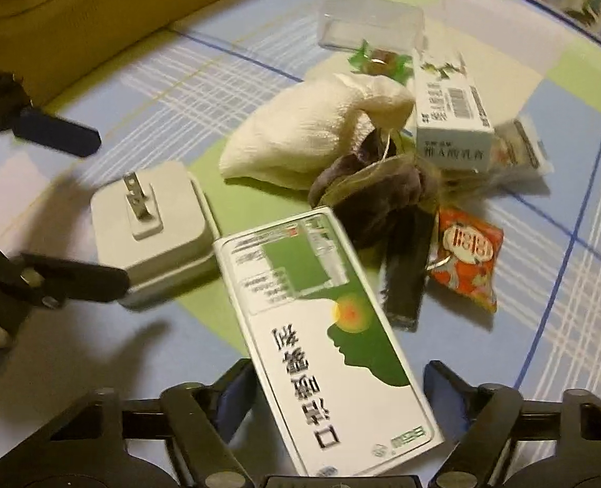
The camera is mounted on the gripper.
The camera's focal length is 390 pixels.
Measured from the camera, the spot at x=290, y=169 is 21.0 centimeters away.
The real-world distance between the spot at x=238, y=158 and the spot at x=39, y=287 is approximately 13.0 centimeters.
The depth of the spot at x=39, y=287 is 12.6 centimeters.
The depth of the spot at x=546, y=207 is 22.1 centimeters.
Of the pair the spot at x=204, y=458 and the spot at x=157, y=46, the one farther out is the spot at x=157, y=46.
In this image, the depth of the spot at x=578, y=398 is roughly 6.9 centimeters.
